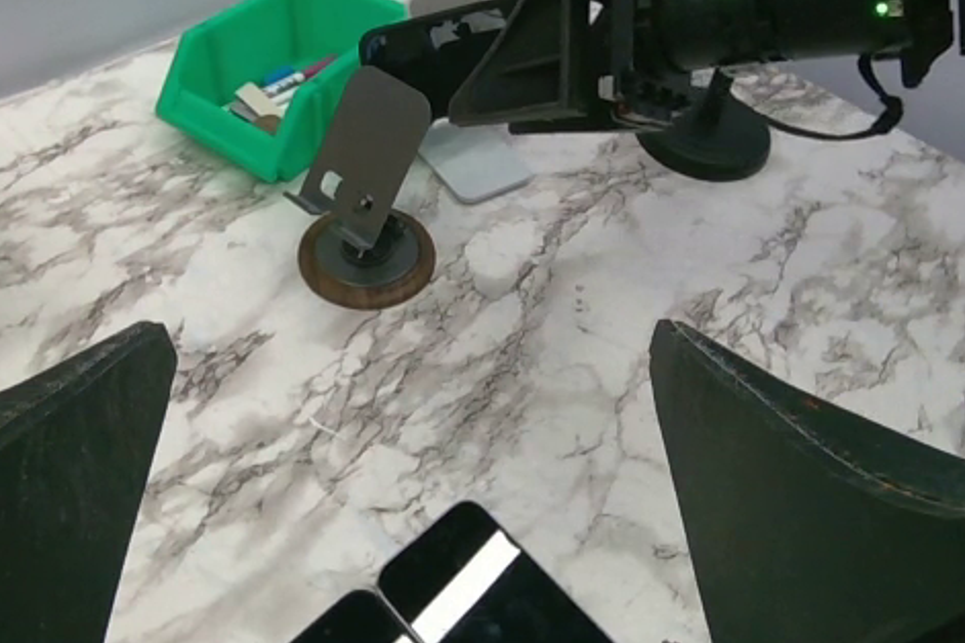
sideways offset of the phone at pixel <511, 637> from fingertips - 37 mm to the right
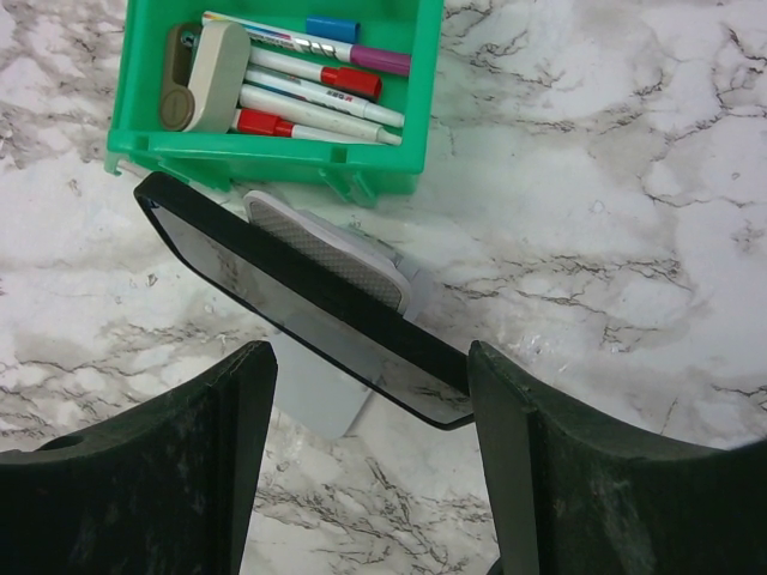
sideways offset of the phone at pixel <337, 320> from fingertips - 11 mm to the left
